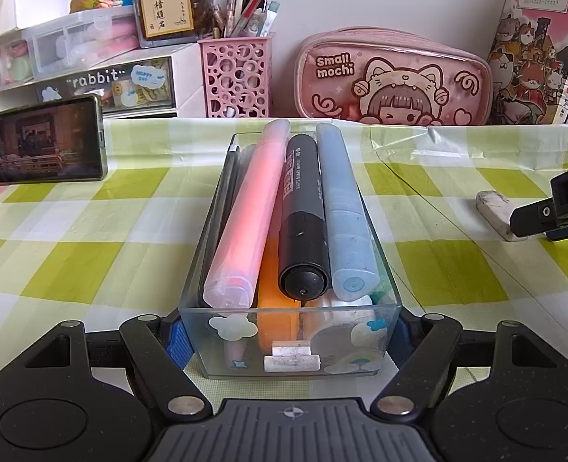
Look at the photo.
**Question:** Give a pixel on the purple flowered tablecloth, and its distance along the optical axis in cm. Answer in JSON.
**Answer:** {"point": null, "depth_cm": null}

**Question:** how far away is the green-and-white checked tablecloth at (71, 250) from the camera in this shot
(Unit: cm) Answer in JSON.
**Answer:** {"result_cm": 20.0}

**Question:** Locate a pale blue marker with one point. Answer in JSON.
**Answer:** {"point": [344, 212]}

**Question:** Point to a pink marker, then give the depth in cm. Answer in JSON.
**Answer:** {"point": [249, 212], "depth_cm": 13.6}

